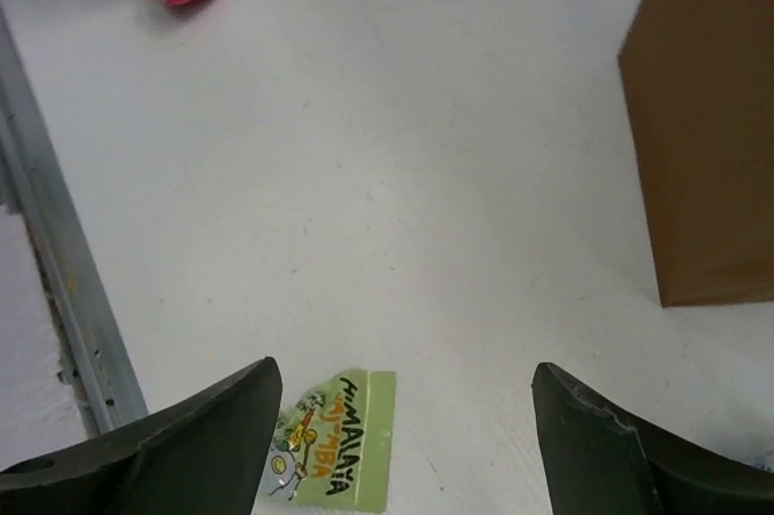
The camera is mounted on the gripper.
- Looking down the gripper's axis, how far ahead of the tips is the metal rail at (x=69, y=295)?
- For the fingertips to be even with the metal rail at (x=69, y=295), the arm must advance 18.7 centimeters.
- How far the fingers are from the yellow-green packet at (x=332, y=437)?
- Right now, the yellow-green packet at (x=332, y=437) is 19.5 centimeters from the gripper tips.
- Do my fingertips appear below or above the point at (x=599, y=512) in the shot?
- The fingertips appear above the point at (x=599, y=512) in the shot.
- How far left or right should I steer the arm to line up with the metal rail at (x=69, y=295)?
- In the left-right direction, the metal rail at (x=69, y=295) is displaced from the claw by 27.3 centimeters to the left.
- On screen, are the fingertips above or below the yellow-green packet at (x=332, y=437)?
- The fingertips appear above the yellow-green packet at (x=332, y=437) in the photo.
